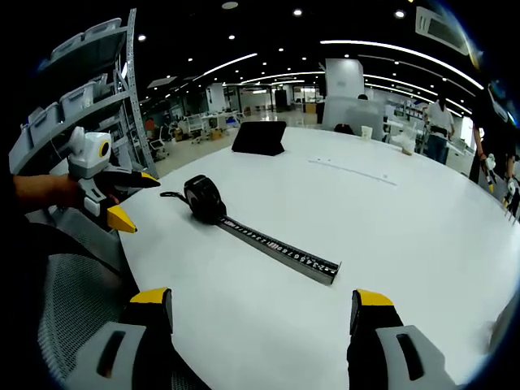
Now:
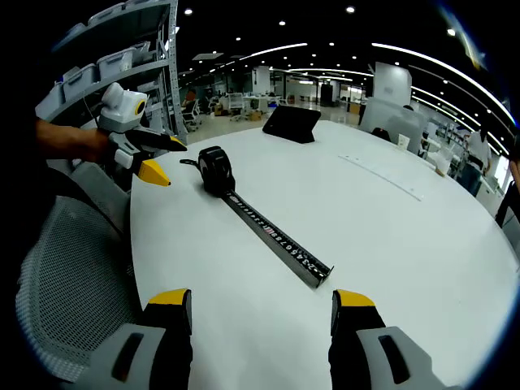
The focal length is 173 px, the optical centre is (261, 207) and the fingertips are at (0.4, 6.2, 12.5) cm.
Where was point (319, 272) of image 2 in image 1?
[330, 270]
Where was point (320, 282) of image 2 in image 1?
[333, 278]
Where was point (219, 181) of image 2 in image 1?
[209, 208]
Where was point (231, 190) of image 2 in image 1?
[224, 215]
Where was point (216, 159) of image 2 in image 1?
[204, 188]
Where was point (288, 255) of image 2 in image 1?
[299, 263]
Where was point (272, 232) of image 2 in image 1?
[277, 247]
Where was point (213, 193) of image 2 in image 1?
[206, 222]
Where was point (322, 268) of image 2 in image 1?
[332, 266]
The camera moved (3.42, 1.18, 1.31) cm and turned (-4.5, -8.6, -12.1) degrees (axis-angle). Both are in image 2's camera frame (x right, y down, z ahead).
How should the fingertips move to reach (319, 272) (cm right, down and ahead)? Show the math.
In image 1: (330, 270)
Lens distortion: small
Corrected for the turn = (330, 270) rotated by (4.5, 8.6, 12.1) degrees = (345, 275)
Disparity in x = 345 - 319 = 26 px
Pixels from centre = 345 - 261 = 84 px
Depth = (focal length × move right - pixels from centre × move ahead) / disparity = (173 × 3.42 - 84 × 1.31) / 26 = (591.66 - 110.04) / 26 = 481.62 / 26 = 18.5 cm
Right of the camera ≈ 6.8 cm
Down from the camera ≈ 7.7 cm
From the fingertips = (right, down, depth) - fingertips = (6.8, 7.7, 18.5) - (0.4, 6.2, 12.5) = (6.4, 1.5, 6.0) cm
Between the fingers? no
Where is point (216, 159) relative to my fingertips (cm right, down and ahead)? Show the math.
In image 1: (204, 188)
Lens distortion: small
Corrected for the turn = (204, 188) rotated by (4.5, 8.6, 12.1) degrees = (237, 166)
Disparity in x = 237 - 216 = 21 px
Pixels from centre = 237 - 261 = -24 px
Depth = (focal length × move right - pixels from centre × move ahead) / disparity = (173 × 3.42 - (-24) × 1.31) / 21 = (591.66 - (-31.44)) / 21 = 623.1 / 21 = 29.7 cm
Right of the camera ≈ -8.2 cm
Down from the camera ≈ -8.6 cm
From the fingertips = (right, down, depth) - fingertips = (-8.2, -8.6, 29.7) - (0.4, 6.2, 12.5) = (-8.6, -14.8, 17.2) cm
Between the fingers? no
